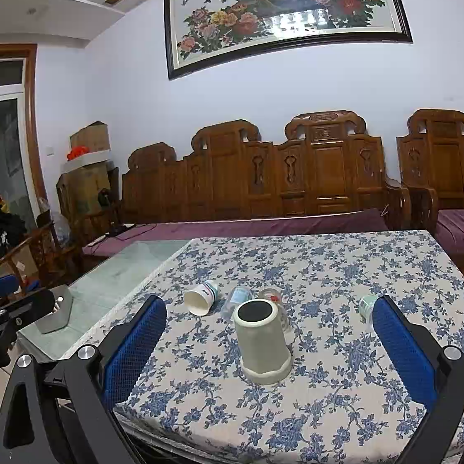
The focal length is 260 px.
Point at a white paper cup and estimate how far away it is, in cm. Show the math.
Pixel: (200, 297)
Endpoints: (196, 286), (209, 311)
Size in pixels = √((209 - 196)² + (311 - 286)²) = 28 px
Physical size ≈ 6.7 cm
Distance = focal length · physical size / size in pixels = 260 · 6.7 / 28 = 62.2 cm
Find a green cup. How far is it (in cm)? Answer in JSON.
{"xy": [366, 307], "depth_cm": 46.8}
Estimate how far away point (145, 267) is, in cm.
90.0
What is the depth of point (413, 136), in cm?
136.5
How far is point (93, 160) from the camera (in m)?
1.789
